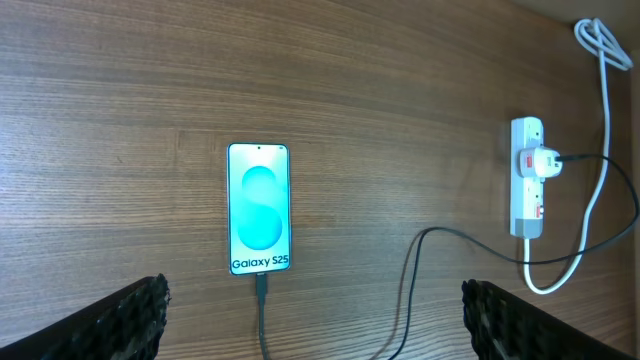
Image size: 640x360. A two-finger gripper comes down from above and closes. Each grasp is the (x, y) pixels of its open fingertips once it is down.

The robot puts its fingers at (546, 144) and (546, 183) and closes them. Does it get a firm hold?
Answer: Yes

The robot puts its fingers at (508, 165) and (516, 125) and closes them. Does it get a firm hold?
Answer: No

